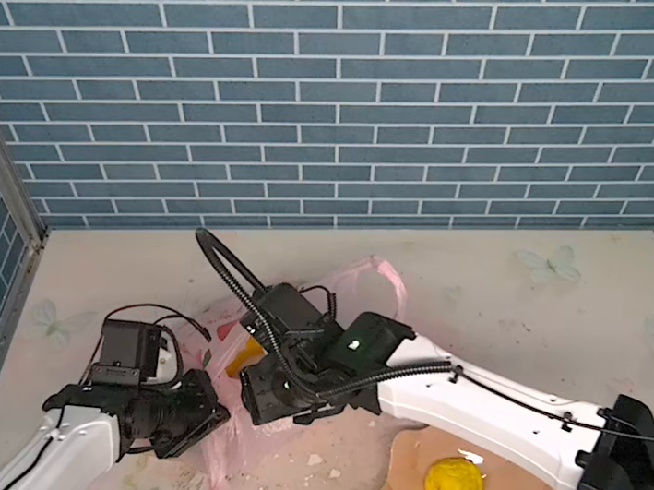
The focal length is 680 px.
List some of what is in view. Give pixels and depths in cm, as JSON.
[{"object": "yellow fake fruit", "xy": [457, 484], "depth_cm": 86.4}]
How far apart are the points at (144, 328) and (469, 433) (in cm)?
36.7
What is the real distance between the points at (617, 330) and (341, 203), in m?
0.514
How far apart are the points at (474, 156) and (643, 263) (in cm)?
37.3
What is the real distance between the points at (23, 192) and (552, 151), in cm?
91.2
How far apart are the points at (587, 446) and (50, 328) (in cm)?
87.6
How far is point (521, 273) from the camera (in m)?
1.186
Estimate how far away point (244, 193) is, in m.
1.216
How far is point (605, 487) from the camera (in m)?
0.478
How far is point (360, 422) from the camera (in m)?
0.990
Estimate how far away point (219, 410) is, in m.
0.790
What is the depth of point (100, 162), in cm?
116.1
